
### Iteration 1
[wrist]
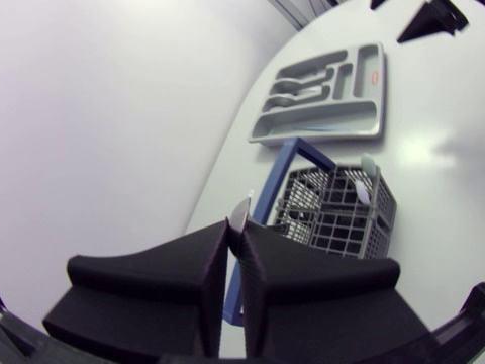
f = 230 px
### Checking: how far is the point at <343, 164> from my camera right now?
28.2 cm


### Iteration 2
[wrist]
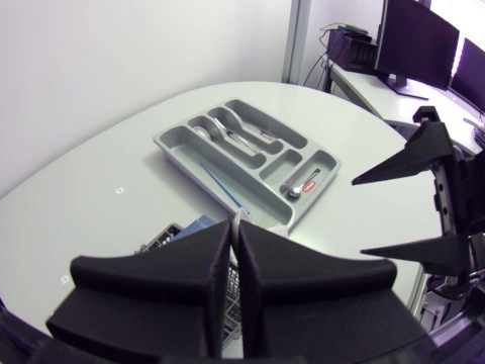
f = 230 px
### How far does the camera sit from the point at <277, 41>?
102.8 cm

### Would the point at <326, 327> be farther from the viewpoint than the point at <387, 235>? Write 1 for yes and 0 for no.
0

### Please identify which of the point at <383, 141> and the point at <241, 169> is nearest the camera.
the point at <241, 169>

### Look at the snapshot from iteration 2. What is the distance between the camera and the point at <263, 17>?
83.8 cm

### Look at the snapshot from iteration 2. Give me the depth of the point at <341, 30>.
96.9 cm

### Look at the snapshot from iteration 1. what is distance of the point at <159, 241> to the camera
72.7 cm

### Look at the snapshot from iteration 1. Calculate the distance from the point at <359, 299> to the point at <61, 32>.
89.1 cm

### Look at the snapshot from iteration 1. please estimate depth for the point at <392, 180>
32.6 cm

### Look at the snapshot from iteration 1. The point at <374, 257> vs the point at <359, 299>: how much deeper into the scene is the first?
20.2 cm

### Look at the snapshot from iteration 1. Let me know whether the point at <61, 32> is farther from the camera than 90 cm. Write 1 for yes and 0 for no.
0

